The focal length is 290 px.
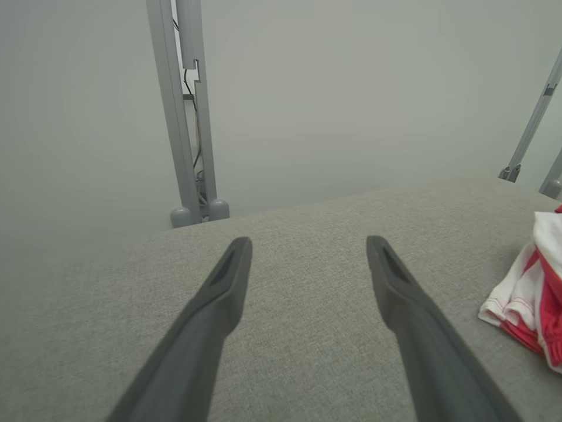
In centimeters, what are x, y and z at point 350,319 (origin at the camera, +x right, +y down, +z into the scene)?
(5.3, 8.3, 21.2)

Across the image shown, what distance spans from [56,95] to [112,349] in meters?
0.431

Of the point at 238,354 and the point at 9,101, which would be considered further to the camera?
the point at 9,101

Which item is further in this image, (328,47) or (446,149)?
(446,149)

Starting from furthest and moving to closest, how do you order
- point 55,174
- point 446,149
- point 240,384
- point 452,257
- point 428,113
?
1. point 446,149
2. point 428,113
3. point 55,174
4. point 452,257
5. point 240,384

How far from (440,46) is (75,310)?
80.3cm

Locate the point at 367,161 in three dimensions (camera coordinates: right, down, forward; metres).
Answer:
(0.226, -0.129, 0.726)

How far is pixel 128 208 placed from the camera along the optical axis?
0.577 meters

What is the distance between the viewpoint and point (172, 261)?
0.280m

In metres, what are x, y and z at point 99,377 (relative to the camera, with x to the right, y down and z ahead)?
(-0.109, 0.100, 0.178)

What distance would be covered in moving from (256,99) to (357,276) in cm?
43.2

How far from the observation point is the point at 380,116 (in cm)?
67.1

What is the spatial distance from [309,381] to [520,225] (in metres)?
0.364

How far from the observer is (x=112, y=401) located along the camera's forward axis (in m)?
0.165

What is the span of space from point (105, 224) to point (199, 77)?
32.5 centimetres

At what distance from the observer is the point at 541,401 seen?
0.509ft

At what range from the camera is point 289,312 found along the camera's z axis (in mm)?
220

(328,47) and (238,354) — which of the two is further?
(328,47)

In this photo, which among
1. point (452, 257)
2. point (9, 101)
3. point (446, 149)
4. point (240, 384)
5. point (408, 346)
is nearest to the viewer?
point (408, 346)

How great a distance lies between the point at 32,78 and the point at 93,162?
137 mm

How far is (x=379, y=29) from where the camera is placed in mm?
571

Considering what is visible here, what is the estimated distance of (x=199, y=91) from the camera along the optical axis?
530mm

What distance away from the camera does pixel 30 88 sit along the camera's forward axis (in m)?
0.443
